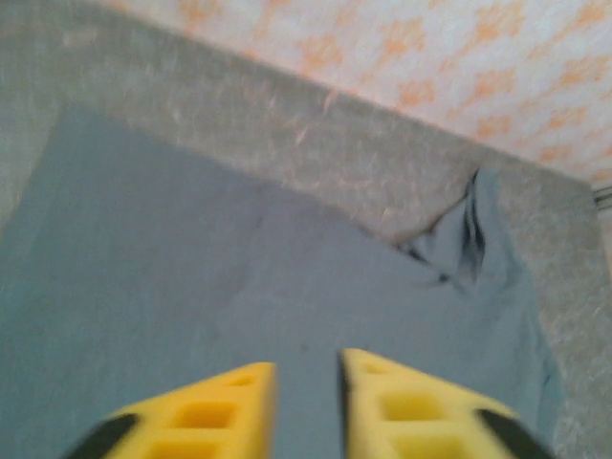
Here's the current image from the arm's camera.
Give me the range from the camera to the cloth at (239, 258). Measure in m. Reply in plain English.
0.365 meters from the camera.
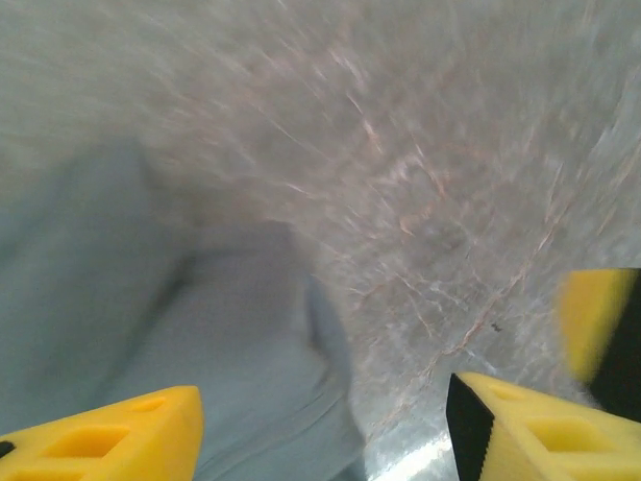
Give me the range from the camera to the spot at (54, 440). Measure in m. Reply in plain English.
0.067 meters from the camera.
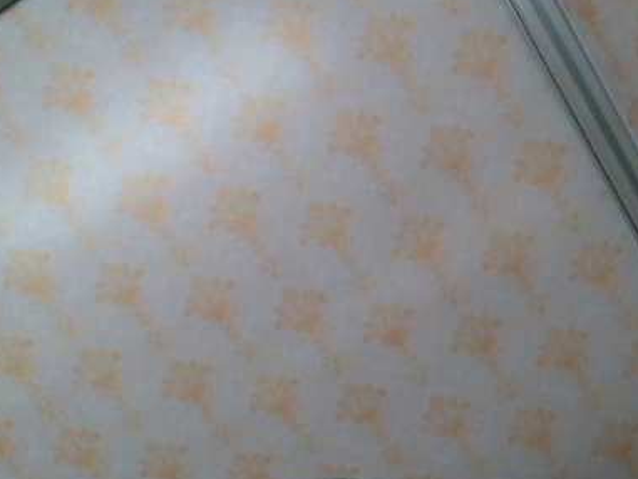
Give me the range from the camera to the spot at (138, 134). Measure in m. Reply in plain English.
0.652 meters from the camera.
